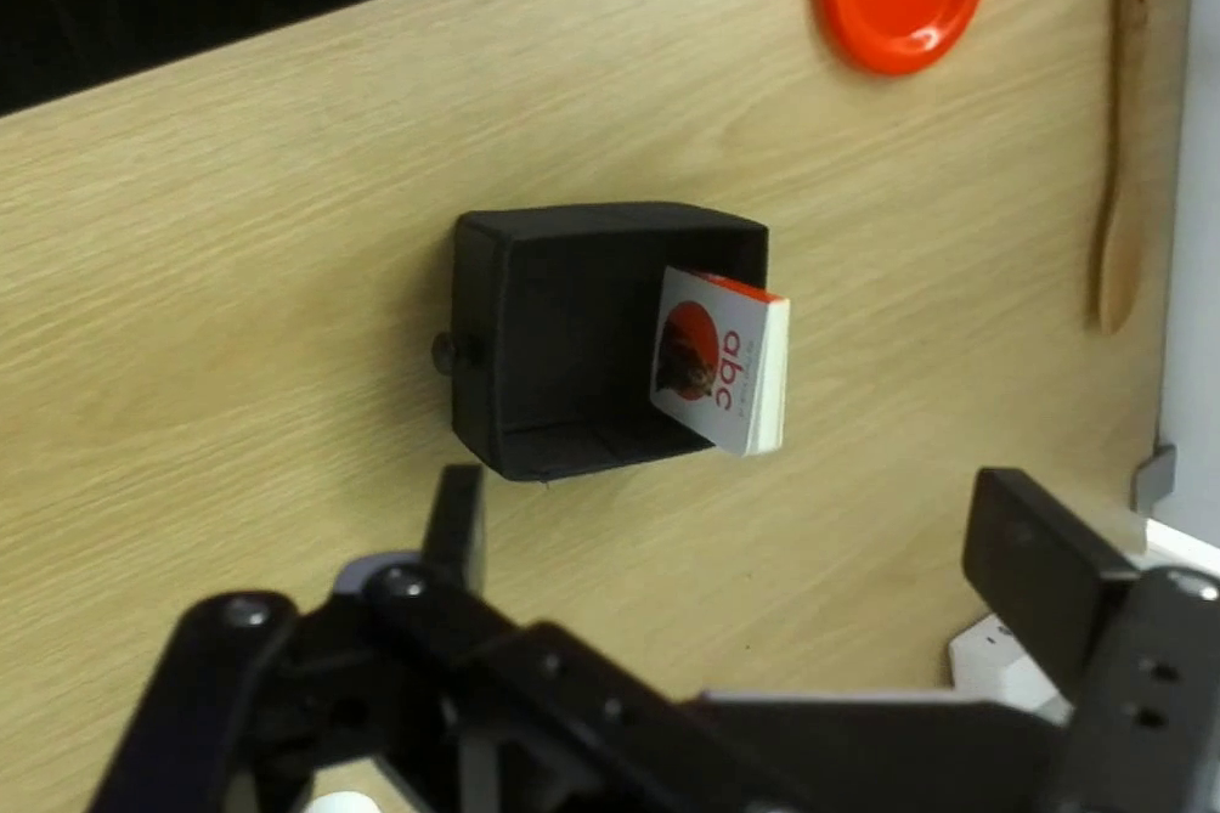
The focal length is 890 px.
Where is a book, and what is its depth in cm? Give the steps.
Position in the image: (718, 361)
Endpoints: (712, 444), (730, 279)
Apparent size = √((730 − 712)² + (444 − 279)²) = 166 px
Real size ≈ 9.9 cm
Distance = focal length × real size / apparent size = 890 × 9.9 / 166 = 53.1 cm
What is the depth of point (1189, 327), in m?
0.815
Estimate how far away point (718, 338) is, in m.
0.516
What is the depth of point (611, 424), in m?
0.560
